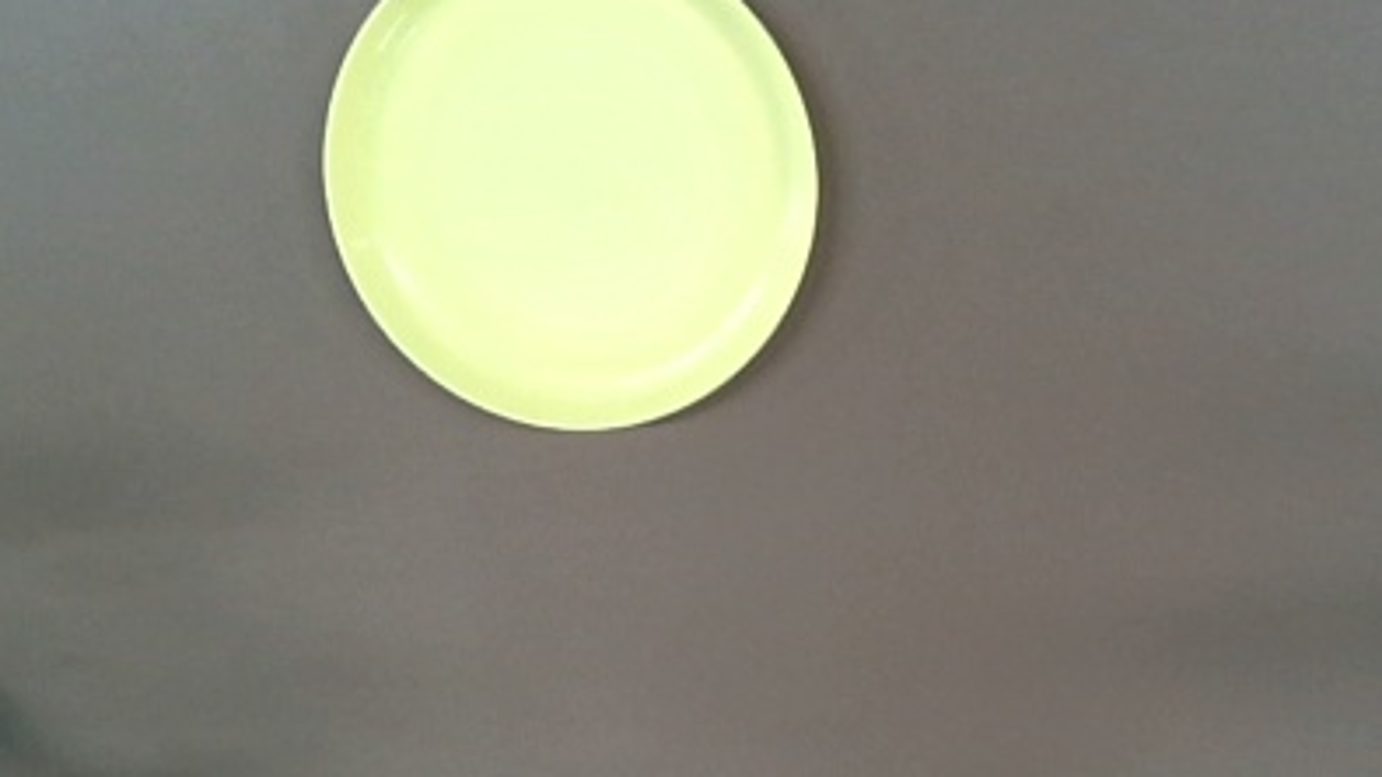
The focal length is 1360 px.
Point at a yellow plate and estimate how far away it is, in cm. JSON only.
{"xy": [572, 148], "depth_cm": 51.3}
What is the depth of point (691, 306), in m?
0.53
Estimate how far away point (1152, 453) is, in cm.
54.8
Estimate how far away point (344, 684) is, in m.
0.60
